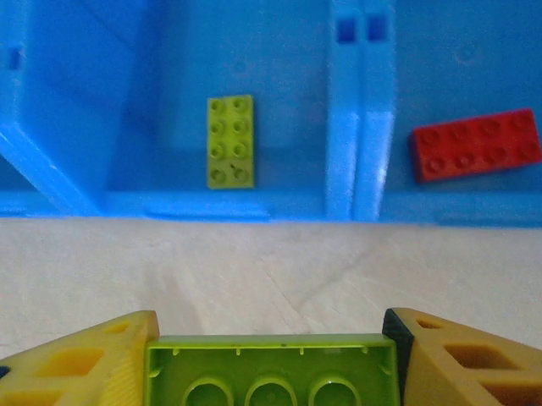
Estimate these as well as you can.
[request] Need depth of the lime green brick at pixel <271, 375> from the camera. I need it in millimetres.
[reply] 77 millimetres
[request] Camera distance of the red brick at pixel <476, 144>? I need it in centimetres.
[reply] 18.9 centimetres
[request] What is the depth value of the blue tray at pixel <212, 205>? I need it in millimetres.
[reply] 181 millimetres
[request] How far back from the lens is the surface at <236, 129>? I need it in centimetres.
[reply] 22.6 centimetres
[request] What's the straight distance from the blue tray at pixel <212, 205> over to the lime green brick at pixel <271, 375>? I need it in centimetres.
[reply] 11.5 centimetres
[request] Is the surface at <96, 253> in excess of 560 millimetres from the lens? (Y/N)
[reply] N
